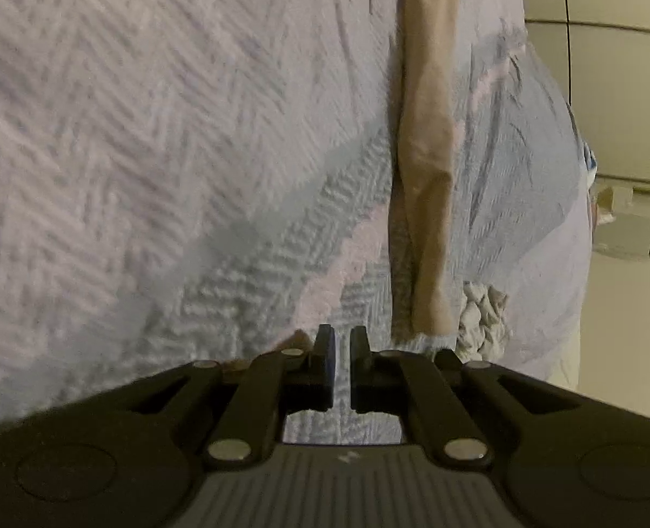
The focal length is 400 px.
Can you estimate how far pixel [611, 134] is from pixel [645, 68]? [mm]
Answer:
460 millimetres
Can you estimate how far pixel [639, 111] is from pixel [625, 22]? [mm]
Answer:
515 millimetres
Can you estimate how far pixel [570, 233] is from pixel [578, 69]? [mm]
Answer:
1661 millimetres
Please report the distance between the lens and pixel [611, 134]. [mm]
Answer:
1732 millimetres
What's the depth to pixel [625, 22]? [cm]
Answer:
135.0 centimetres
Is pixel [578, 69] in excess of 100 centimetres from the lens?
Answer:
yep
